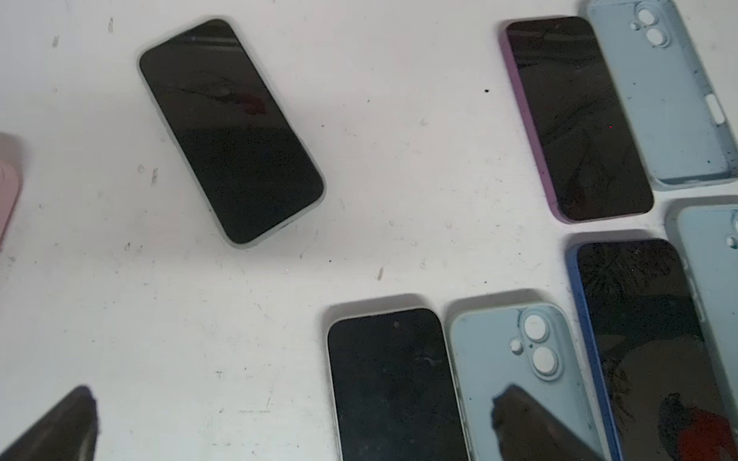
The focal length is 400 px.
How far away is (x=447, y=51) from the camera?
314 mm

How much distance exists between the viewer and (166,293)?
234 millimetres

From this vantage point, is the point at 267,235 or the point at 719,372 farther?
the point at 719,372

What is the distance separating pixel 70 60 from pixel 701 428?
454 mm

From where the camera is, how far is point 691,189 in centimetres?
33.5

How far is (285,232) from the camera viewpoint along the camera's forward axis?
25.9cm

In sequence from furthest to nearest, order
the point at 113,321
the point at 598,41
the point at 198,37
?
the point at 598,41 → the point at 198,37 → the point at 113,321

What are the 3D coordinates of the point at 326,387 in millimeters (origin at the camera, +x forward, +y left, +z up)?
(249, 27, -84)

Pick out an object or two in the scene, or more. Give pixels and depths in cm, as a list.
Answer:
- cased phone (229, 130): 25.1 cm

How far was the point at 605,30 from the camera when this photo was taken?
0.35 meters

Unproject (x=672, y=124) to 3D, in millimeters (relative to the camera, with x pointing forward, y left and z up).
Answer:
(343, -219, 77)

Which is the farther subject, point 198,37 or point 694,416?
point 694,416

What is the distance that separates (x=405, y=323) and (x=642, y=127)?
23.1 cm

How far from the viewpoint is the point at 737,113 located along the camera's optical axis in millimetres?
362

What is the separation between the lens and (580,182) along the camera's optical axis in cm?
30.8

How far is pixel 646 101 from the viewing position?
34.2 cm

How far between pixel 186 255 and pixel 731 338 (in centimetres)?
34.8

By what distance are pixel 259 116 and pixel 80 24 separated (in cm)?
15.3
